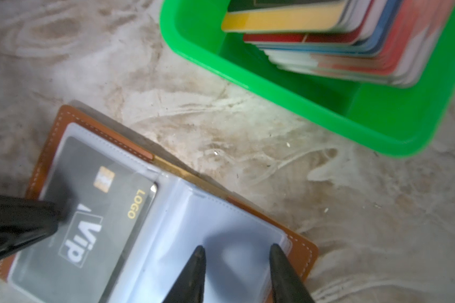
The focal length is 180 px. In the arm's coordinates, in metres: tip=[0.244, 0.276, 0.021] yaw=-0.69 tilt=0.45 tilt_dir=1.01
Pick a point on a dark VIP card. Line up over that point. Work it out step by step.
Dark VIP card: at (66, 270)
Going straight down, the gripper lands at: (239, 253)
Error right in the image ≈ -0.095 m
Error up in the image ≈ -0.011 m
Image right, in the arm's axes = (cos(yaw), sin(yaw)) = (cos(-0.69), sin(-0.69)) = (0.771, -0.637)
Image up, in the arm's axes = (-sin(yaw), cos(yaw)) = (0.637, 0.771)
Move = error right × image right + error up × image up = -0.095 × (0.771, -0.637) + (-0.011) × (0.637, 0.771) = (-0.080, 0.052) m
New position = tip + move = (0.244, 0.276) + (-0.080, 0.052) = (0.164, 0.328) m
Length of the move = √((-0.080)² + 0.052²) = 0.095 m
Lined up before moving (within 0.02 m)? 0.095 ≥ 0.02, so no
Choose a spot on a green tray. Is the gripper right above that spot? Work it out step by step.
Green tray: at (387, 118)
Going straight down, the gripper lands at: (239, 253)
Error right in the image ≈ 0.059 m
Error up in the image ≈ 0.064 m
Image right, in the arm's axes = (cos(yaw), sin(yaw)) = (cos(-0.69), sin(-0.69)) = (0.771, -0.637)
Image up, in the arm's axes = (-sin(yaw), cos(yaw)) = (0.637, 0.771)
Move = error right × image right + error up × image up = 0.059 × (0.771, -0.637) + 0.064 × (0.637, 0.771) = (0.086, 0.012) m
New position = tip + move = (0.244, 0.276) + (0.086, 0.012) = (0.330, 0.288) m
Length of the move = √(0.086² + 0.012²) = 0.087 m
Lined up (within 0.02 m)? 0.087 ≥ 0.02, so no
